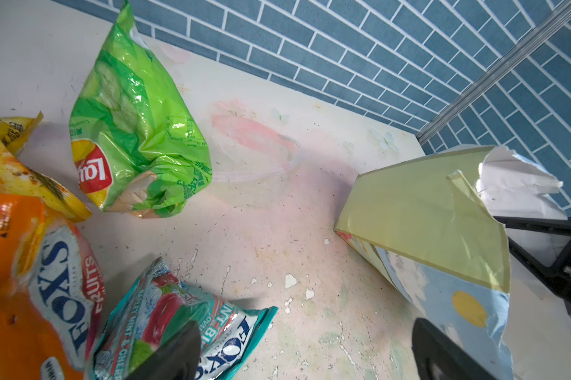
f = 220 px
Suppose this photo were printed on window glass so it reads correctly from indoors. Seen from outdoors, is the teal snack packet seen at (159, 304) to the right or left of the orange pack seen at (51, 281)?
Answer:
left
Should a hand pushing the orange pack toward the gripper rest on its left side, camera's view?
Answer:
yes
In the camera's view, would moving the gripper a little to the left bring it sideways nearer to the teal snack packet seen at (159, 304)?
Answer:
yes
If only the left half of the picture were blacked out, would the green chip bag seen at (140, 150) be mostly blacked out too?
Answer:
yes
